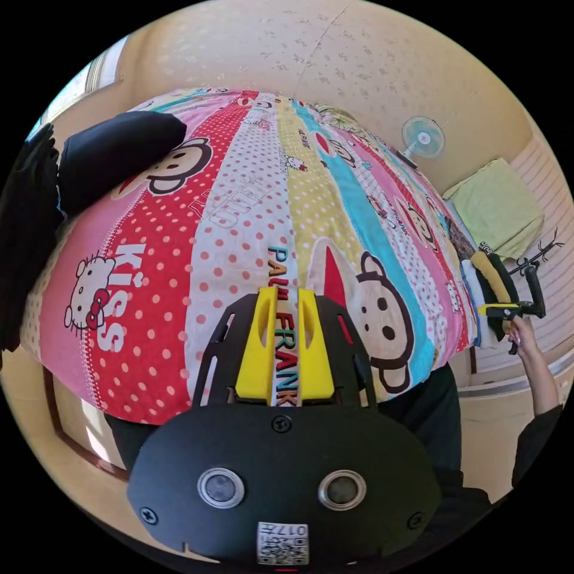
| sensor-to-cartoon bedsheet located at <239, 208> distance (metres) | 0.187 |
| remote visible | no |
